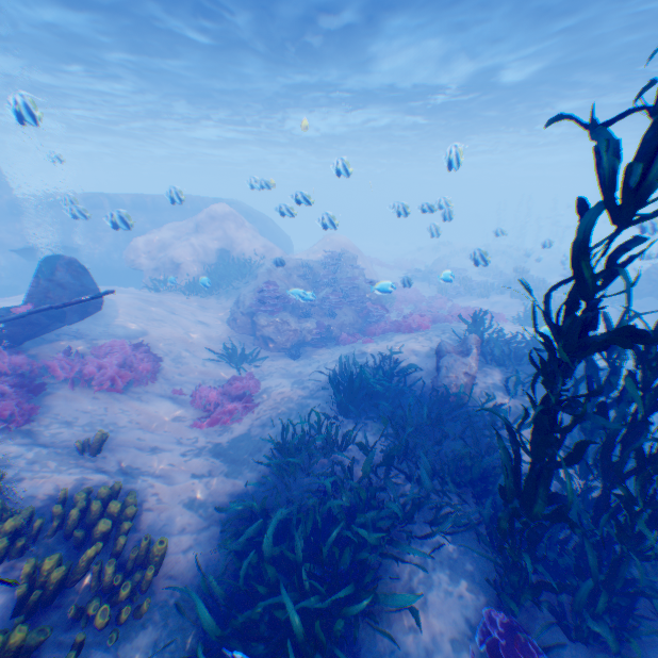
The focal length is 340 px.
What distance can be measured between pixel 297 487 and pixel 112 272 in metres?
22.2

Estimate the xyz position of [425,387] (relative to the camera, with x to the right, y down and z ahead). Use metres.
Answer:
(2.74, 1.65, 9.70)

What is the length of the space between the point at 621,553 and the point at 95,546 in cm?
648

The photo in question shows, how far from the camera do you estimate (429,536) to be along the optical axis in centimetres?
556

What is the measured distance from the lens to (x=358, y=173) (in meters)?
66.4

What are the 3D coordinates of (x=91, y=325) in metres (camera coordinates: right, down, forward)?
(-7.71, -0.12, 11.01)

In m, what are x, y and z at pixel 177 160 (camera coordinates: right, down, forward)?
(-22.86, -25.40, 51.16)

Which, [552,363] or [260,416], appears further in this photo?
[260,416]

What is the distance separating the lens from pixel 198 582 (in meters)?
5.11

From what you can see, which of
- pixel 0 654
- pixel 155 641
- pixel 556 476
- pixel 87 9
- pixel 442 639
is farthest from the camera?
pixel 87 9

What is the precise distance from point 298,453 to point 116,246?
22.1 metres

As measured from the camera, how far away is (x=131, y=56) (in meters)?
16.8

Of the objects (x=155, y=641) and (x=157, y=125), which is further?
(x=157, y=125)

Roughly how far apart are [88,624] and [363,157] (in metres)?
51.4

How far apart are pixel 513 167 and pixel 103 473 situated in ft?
225

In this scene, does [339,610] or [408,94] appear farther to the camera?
[408,94]

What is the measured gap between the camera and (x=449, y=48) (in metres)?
15.8

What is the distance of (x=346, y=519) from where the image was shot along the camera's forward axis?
221 inches

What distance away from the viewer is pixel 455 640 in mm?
4561

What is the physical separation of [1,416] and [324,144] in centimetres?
3946

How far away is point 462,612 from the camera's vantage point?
4.81 m

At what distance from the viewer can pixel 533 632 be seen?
461cm

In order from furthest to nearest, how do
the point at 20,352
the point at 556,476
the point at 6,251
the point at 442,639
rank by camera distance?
1. the point at 6,251
2. the point at 20,352
3. the point at 556,476
4. the point at 442,639
